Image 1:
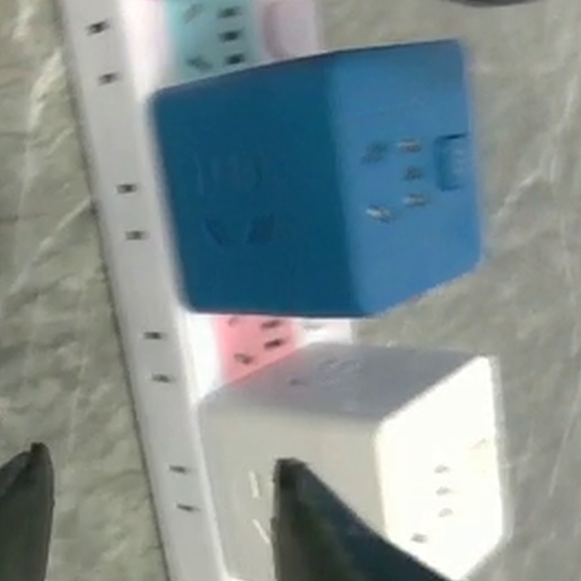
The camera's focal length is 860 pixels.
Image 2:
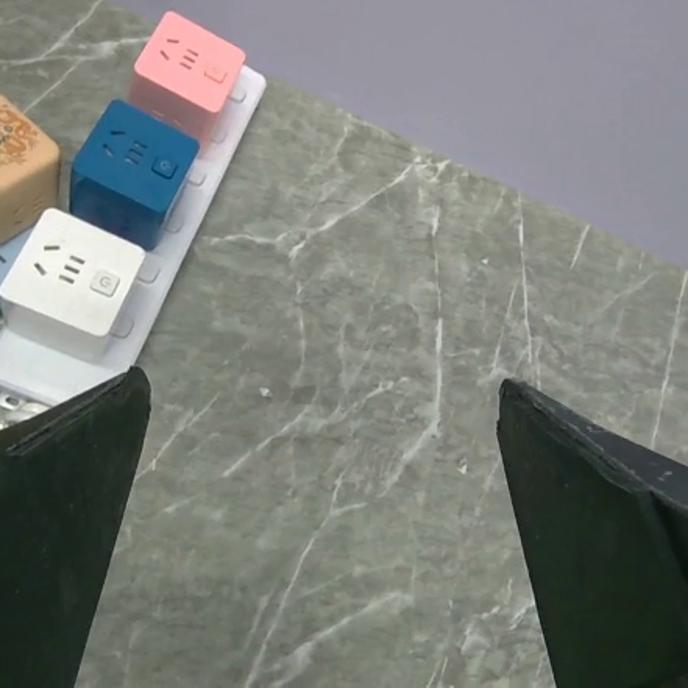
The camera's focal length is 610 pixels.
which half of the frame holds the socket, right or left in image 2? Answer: left
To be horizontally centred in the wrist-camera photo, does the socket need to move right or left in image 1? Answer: left
